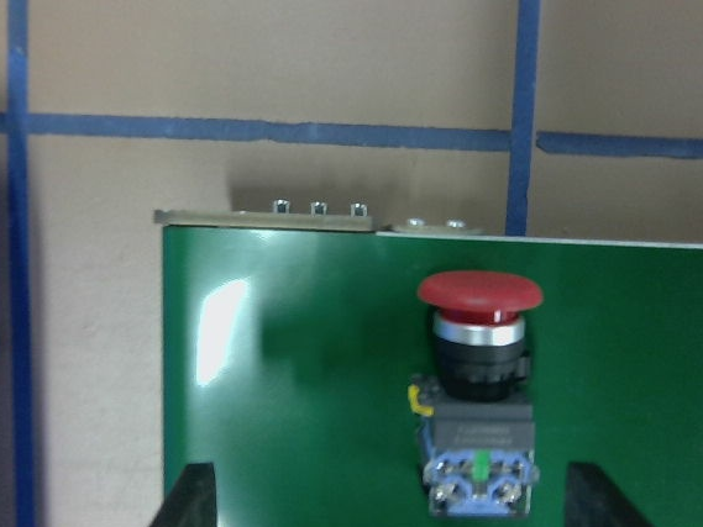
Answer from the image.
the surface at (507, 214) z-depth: 0.28 metres
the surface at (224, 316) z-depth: 0.21 metres
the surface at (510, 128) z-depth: 0.27 metres
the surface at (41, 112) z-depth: 0.28 metres
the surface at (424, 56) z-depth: 0.27 metres
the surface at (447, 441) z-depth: 0.21 metres
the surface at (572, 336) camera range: 0.21 metres
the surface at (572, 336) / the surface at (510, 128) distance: 0.11 metres
